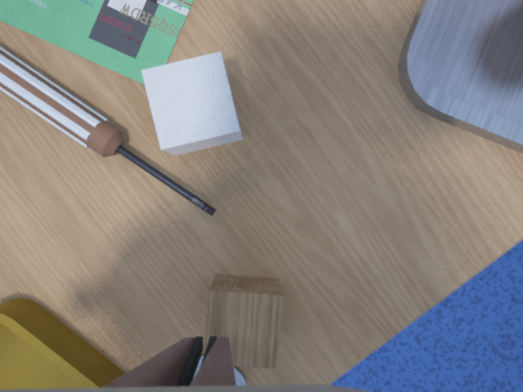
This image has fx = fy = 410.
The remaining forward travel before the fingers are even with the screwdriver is 1.9 centimetres.
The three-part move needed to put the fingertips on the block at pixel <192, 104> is 0.5 centimetres left, 8.0 centimetres up and 0.5 centimetres forward.
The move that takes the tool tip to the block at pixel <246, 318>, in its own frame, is 1.3 centimetres right, 0.7 centimetres up and 0.5 centimetres forward.
